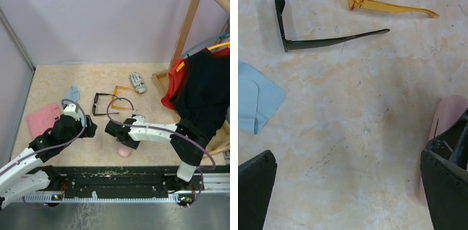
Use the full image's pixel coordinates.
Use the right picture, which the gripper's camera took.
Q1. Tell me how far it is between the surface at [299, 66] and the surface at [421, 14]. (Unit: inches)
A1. 8.4 in

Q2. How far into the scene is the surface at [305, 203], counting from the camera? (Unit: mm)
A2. 292 mm

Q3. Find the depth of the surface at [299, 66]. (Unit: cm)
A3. 32.2 cm

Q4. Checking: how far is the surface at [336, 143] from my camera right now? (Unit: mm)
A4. 317 mm

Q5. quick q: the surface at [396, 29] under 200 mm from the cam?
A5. nope

